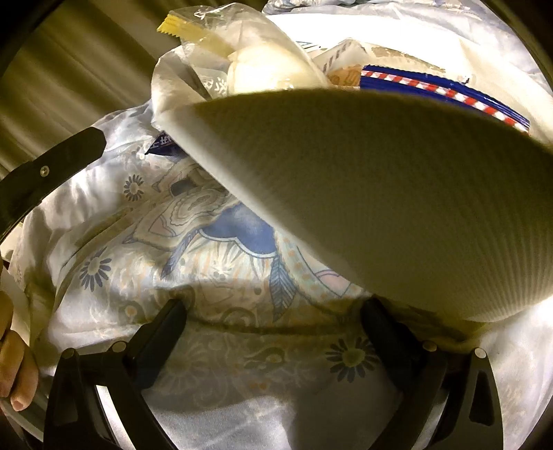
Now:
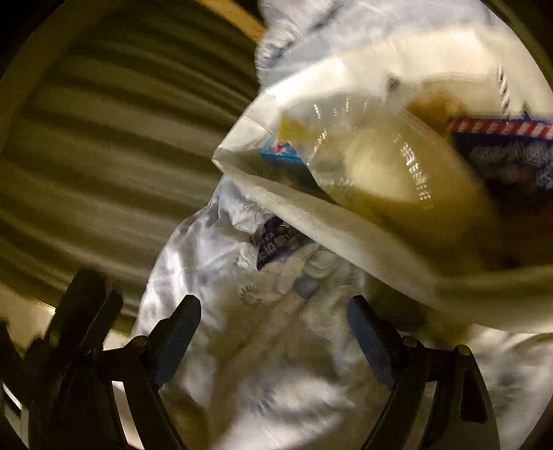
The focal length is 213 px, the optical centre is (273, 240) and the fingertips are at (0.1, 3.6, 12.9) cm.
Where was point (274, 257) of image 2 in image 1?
[167, 152]
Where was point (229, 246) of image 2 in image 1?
[137, 137]
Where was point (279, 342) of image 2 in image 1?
[133, 223]
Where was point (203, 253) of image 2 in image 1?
[113, 139]
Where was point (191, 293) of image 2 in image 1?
[88, 169]
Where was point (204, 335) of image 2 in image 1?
[81, 215]
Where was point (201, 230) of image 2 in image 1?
[124, 119]
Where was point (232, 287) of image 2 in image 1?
[121, 173]
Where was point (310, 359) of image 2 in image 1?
[151, 244]
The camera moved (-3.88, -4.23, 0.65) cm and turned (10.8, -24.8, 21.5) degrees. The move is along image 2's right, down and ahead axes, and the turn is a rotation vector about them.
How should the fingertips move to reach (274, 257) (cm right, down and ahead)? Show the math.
Same point in image 1: (167, 152)
Lens distortion: too large to triangulate
Depth ≈ 24.8 cm
Right of the camera = (x − centre x) × depth ÷ focal length = (274 − 273) × 24.8 ÷ 213 = 0.1 cm
Down from the camera = (y − centre y) × depth ÷ focal length = (257 − 240) × 24.8 ÷ 213 = 2.0 cm
From the fingertips = (right, down, depth) − fingertips = (0.1, 2.0, 24.8) − (0.1, 3.6, 12.9) = (0.0, -1.6, 11.9) cm
If I closed now, would that point be between the fingertips? no
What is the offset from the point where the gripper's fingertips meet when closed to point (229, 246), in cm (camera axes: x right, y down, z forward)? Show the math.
Same point in image 1: (137, 137)
Lens distortion: too large to triangulate
Depth ≈ 29.1 cm
Right of the camera = (x − centre x) × depth ÷ focal length = (229 − 273) × 29.1 ÷ 213 = -6.0 cm
Down from the camera = (y − centre y) × depth ÷ focal length = (246 − 240) × 29.1 ÷ 213 = 0.8 cm
From the fingertips = (right, down, depth) − fingertips = (-6.0, 0.8, 29.1) − (0.1, 3.6, 12.9) = (-6.1, -2.8, 16.2) cm
If I closed now, would that point be between the fingertips? no
